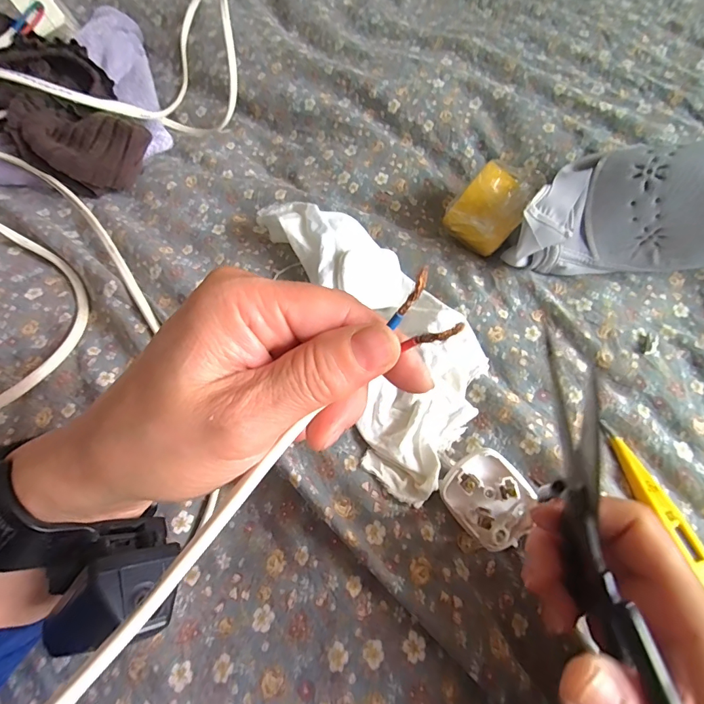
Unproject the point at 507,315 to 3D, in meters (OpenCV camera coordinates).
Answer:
(0.117, -0.027, 0.314)

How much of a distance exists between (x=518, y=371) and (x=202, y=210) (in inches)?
12.10

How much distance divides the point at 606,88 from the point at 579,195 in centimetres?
19.6

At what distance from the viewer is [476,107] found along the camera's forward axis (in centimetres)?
40.1

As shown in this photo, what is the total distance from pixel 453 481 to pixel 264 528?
11.9 centimetres

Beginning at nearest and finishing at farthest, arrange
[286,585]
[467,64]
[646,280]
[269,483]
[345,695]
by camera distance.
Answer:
1. [345,695]
2. [286,585]
3. [269,483]
4. [646,280]
5. [467,64]

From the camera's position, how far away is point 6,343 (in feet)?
1.056

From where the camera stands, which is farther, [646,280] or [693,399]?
[646,280]

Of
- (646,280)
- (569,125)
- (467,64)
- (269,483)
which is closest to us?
(269,483)

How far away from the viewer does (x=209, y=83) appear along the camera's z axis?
0.474 m

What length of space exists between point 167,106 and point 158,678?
52.9 cm

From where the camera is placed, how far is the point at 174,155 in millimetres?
439

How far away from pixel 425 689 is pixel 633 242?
0.317 meters

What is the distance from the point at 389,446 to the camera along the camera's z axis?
0.260 m

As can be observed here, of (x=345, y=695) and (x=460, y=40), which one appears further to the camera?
(x=460, y=40)

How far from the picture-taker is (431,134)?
396 millimetres

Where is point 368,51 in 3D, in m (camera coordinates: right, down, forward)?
(0.018, -0.321, 0.447)

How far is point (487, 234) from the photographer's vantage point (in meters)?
0.322

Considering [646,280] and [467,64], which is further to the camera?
[467,64]

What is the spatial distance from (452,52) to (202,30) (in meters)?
0.290

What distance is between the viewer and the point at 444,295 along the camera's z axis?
32.6 centimetres

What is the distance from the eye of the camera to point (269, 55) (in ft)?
1.487

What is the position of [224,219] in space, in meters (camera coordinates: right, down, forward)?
(-0.116, -0.121, 0.380)
